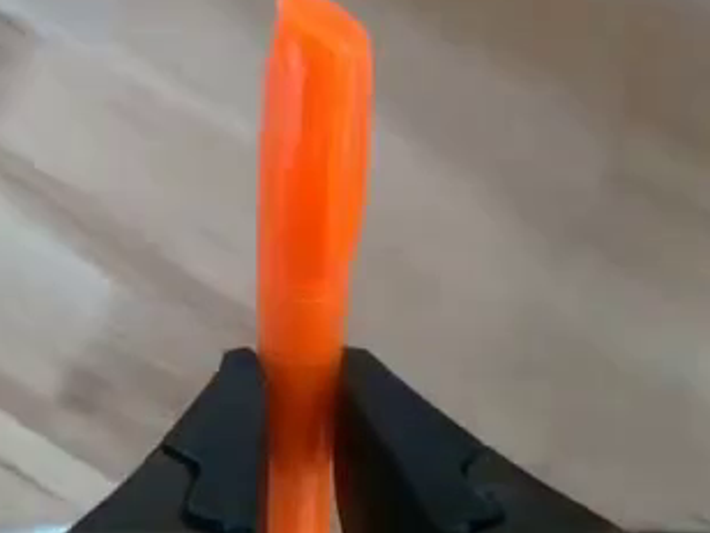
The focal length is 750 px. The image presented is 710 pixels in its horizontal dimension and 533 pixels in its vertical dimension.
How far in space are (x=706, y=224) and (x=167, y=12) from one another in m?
0.134

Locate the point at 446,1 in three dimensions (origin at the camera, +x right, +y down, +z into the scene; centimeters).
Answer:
(2.0, -6.2, 18.0)

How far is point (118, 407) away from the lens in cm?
17.6

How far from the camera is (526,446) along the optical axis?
0.180 m

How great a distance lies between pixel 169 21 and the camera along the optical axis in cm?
17.7

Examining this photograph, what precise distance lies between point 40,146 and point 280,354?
0.377 ft

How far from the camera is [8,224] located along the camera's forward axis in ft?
0.574

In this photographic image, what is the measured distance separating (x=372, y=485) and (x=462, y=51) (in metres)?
0.126

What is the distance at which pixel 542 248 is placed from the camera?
180 millimetres

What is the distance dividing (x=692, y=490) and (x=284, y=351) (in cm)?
12.8

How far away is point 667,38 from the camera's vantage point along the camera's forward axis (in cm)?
18.2

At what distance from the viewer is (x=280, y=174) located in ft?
0.284

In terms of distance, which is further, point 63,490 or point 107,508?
point 63,490

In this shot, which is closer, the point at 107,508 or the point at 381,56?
the point at 107,508

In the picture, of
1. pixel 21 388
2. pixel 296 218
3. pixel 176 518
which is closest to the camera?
pixel 176 518

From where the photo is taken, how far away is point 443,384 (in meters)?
0.179

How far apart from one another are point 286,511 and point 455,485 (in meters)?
0.034

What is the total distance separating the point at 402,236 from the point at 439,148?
22 mm

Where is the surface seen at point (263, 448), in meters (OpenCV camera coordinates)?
(-0.009, 0.019, 0.076)

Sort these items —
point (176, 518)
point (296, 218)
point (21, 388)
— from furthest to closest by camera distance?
point (21, 388), point (296, 218), point (176, 518)

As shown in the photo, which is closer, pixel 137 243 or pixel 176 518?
pixel 176 518

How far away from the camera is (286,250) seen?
88mm

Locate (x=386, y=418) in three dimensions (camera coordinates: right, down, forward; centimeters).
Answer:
(0.3, 1.6, 8.3)
